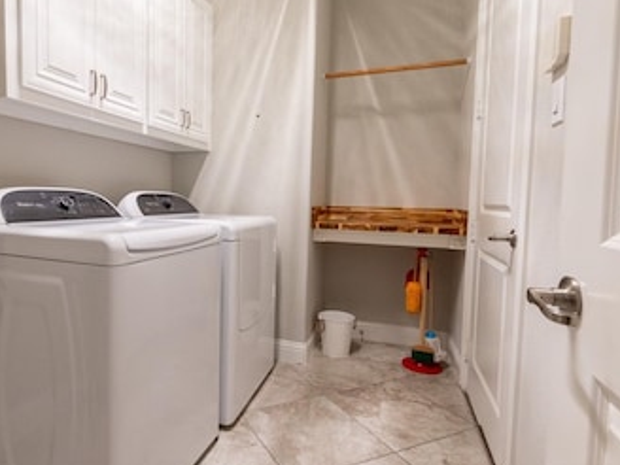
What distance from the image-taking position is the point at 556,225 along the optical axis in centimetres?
115

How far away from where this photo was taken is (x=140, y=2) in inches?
64.6

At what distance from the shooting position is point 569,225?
2.20ft

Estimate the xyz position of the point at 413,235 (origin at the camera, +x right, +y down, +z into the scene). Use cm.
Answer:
(51, 0, 245)

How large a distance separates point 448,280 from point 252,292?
1.55 m

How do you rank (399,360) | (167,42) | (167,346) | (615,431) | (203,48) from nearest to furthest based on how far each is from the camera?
(615,431) → (167,346) → (167,42) → (203,48) → (399,360)

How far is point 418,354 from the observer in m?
2.58

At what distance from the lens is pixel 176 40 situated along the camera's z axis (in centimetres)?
196

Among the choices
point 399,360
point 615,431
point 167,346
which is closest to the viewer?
point 615,431

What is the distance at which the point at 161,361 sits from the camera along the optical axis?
1.16 metres

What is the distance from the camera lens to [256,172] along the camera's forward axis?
7.98 feet

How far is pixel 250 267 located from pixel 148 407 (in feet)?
2.62

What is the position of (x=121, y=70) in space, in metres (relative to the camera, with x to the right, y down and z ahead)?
(-0.79, -0.67, 1.55)

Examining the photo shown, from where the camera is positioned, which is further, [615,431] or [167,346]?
[167,346]

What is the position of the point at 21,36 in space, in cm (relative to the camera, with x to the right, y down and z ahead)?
(-87, -59, 108)

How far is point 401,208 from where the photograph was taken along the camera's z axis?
2.90m

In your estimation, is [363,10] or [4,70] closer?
[4,70]

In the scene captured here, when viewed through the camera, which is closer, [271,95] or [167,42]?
[167,42]

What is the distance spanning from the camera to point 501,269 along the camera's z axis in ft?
5.36

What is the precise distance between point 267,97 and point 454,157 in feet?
4.16

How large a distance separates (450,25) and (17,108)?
259 cm

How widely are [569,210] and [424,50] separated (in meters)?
2.48

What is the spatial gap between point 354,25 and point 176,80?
58.3 inches
